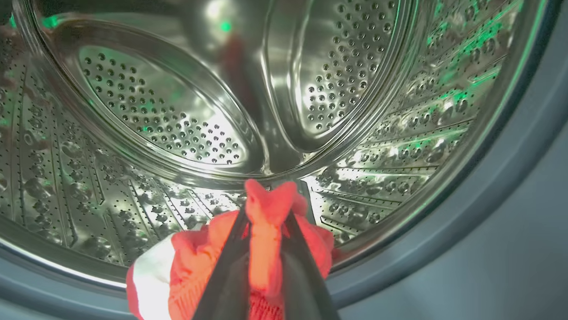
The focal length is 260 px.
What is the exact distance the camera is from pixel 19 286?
143 millimetres

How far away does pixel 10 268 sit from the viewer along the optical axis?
14.6 centimetres

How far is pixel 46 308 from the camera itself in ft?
0.472

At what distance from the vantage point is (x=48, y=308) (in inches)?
5.70

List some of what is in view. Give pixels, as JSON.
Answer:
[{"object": "red garment", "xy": [194, 259]}, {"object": "drum", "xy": [165, 116]}]
